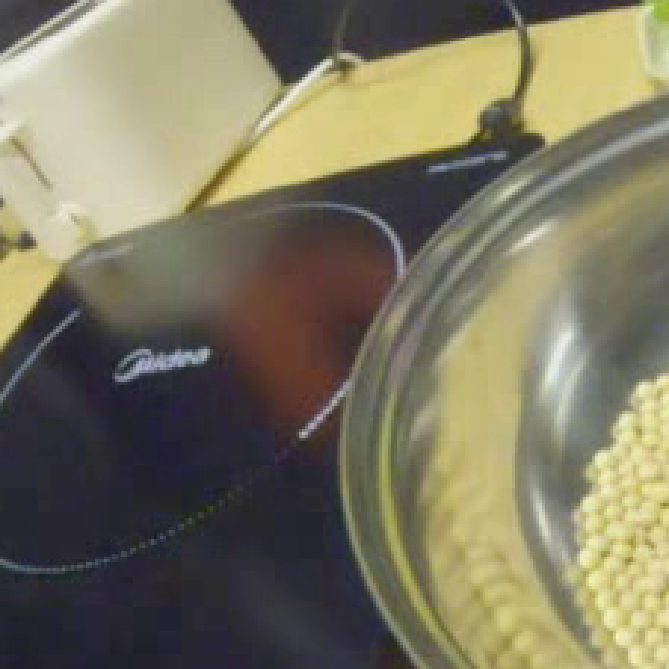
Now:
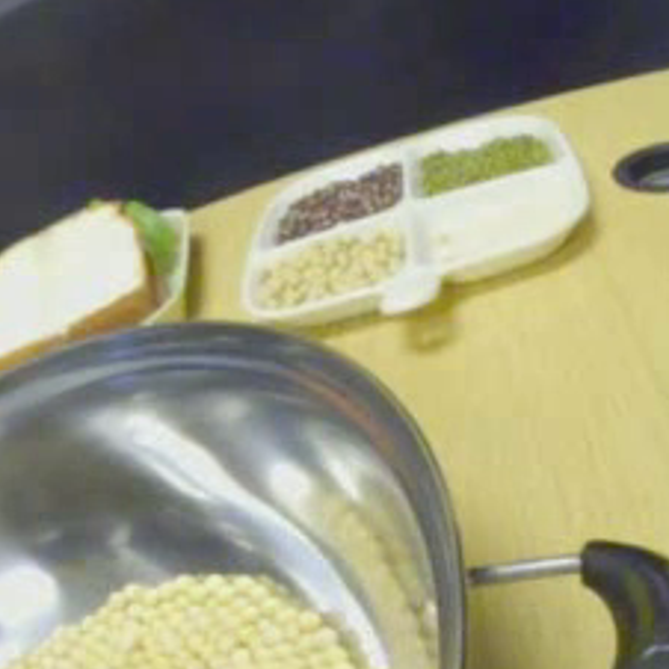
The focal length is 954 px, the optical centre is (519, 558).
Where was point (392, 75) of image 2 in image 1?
out of view
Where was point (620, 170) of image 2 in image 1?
out of view
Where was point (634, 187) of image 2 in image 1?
out of view
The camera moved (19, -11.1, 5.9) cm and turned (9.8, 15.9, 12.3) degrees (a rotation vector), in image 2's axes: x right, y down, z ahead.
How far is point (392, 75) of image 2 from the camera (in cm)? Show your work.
In image 1: out of view, so can't triangulate
Depth by eye ≈ 58.7 cm
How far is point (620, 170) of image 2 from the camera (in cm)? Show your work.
In image 1: out of view, so can't triangulate
Depth by eye ≈ 40.1 cm
